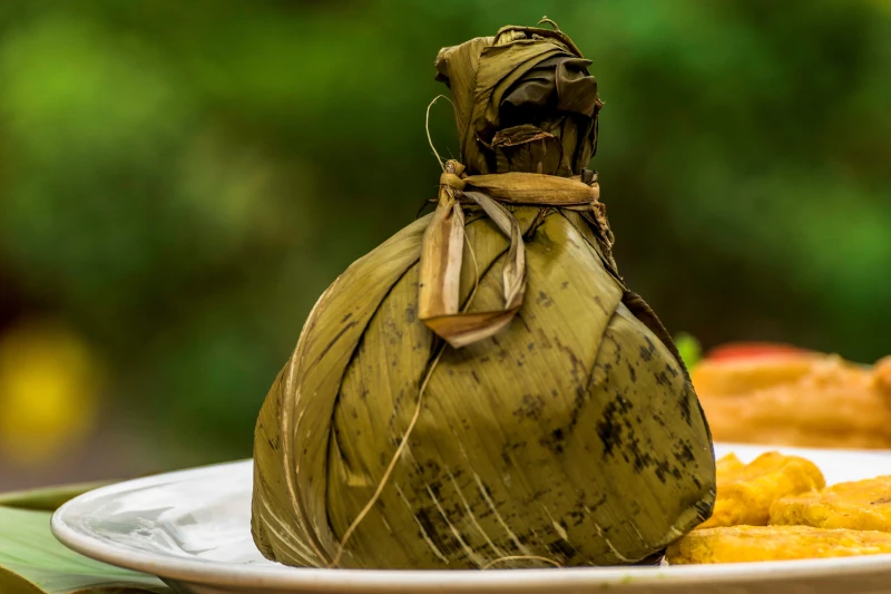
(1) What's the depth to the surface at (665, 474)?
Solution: 441 mm.
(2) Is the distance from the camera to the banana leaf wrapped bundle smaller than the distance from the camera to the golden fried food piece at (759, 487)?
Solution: Yes.
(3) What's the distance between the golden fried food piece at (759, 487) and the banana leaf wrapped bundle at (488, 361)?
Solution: 118 mm.
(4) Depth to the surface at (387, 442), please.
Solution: 429 mm.
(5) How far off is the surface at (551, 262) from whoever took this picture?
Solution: 453 mm.
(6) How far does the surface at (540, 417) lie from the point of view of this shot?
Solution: 429 mm.
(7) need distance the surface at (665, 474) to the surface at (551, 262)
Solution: 69 mm.
